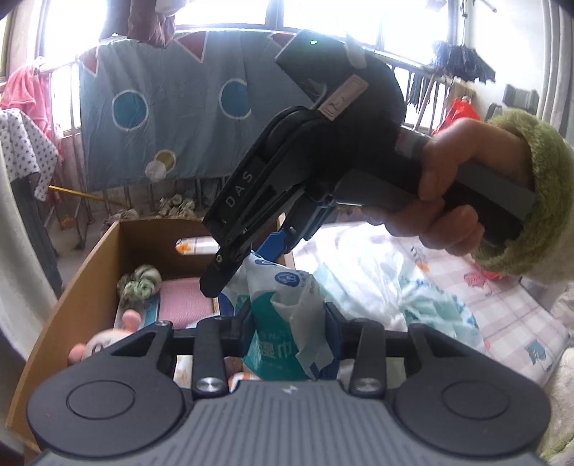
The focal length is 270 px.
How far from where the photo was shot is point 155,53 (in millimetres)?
979

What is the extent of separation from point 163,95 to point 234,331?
56.48 inches

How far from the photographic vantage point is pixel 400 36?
1.381 metres

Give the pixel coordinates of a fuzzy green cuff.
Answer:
(542, 201)

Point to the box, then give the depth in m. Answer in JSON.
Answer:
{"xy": [83, 287], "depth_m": 0.280}

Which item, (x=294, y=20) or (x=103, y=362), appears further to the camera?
(x=294, y=20)

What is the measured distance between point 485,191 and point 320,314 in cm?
11.3

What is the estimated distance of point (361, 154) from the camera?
0.147 meters

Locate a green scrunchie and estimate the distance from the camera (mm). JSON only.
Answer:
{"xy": [140, 285], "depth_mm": 346}

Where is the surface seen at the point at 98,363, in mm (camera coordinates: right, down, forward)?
(-59, 37, 62)

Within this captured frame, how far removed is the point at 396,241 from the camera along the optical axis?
595mm

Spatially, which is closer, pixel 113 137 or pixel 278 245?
pixel 278 245

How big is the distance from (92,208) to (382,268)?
1697 millimetres

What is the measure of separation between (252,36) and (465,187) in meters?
1.433

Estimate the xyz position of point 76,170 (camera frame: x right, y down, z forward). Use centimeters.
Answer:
(-126.1, -44.2, 118.6)

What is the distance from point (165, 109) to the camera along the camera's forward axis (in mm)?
1159

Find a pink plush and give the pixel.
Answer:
[104, 341]

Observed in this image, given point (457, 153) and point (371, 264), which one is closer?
point (457, 153)

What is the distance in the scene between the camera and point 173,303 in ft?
1.171

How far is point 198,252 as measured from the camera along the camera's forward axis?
46.0cm

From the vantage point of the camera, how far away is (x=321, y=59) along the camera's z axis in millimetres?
131
